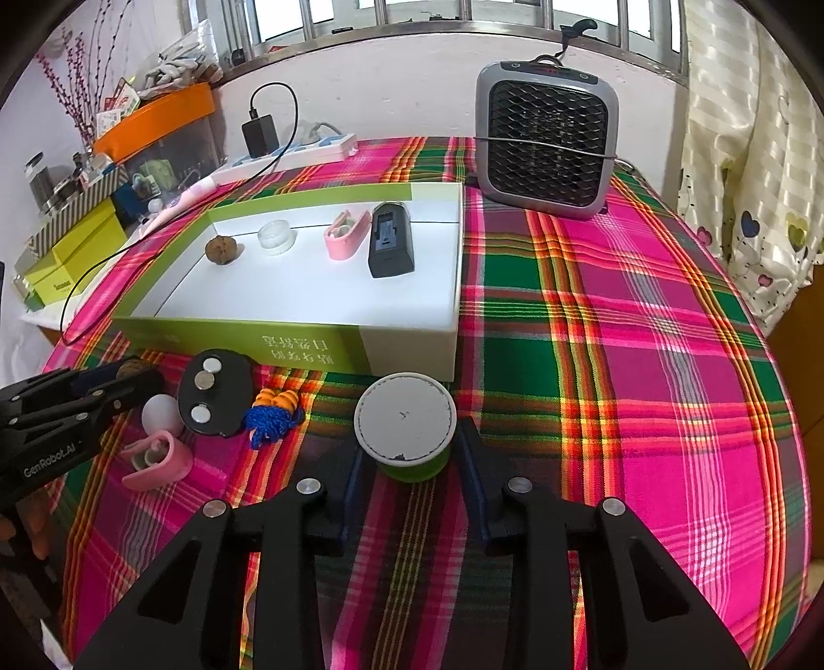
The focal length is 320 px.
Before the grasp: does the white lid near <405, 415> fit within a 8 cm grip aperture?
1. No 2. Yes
2. Yes
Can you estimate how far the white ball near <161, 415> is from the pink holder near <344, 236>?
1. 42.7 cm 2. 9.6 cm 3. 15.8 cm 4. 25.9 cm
3. 15.8 cm
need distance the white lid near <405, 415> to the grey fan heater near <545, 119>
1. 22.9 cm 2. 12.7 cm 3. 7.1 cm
1. 22.9 cm
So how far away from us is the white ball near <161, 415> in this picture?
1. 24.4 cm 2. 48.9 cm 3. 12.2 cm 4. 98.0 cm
3. 12.2 cm
